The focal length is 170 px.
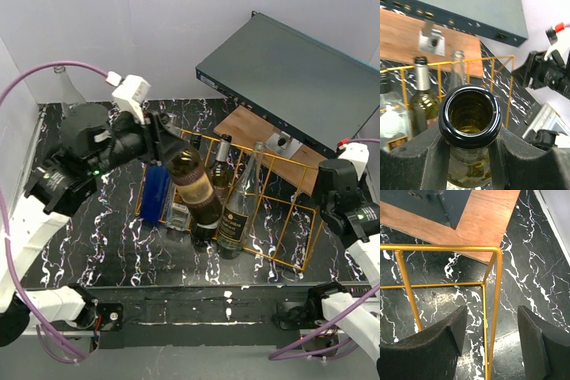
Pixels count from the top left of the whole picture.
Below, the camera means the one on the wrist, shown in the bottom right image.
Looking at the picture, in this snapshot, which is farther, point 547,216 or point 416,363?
point 547,216

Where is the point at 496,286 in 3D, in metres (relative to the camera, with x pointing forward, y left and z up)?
(0.165, -0.021, -0.002)

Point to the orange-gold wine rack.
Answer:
[445,248]

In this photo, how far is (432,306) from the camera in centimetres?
34.4

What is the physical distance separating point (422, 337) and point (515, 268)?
11.83 inches

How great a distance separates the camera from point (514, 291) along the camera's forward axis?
0.348 m

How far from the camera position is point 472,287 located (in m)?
0.349

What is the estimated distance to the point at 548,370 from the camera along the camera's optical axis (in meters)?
0.062

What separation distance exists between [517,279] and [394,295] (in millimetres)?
243

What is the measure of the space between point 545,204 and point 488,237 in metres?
0.163

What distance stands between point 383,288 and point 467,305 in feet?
0.522

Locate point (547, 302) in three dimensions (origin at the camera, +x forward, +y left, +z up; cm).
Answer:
(34.5, -15.2, -3.7)

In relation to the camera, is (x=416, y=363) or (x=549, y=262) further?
(x=549, y=262)

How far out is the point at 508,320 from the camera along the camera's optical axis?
341mm

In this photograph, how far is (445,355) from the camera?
0.084 metres

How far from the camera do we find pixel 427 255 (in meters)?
0.357

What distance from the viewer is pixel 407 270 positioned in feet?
1.158

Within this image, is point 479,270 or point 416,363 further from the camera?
point 479,270
